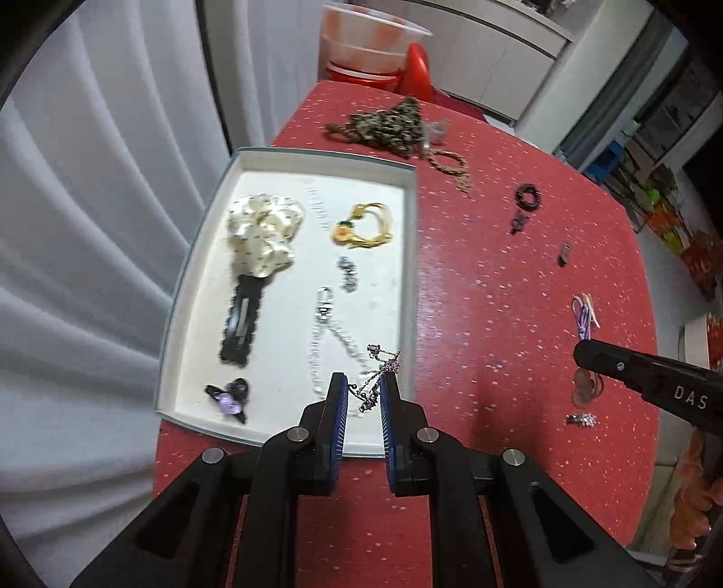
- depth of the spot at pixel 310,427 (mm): 81
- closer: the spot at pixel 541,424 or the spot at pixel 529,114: spot at pixel 541,424
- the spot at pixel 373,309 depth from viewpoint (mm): 258
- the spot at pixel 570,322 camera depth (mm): 293
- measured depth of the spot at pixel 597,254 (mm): 349
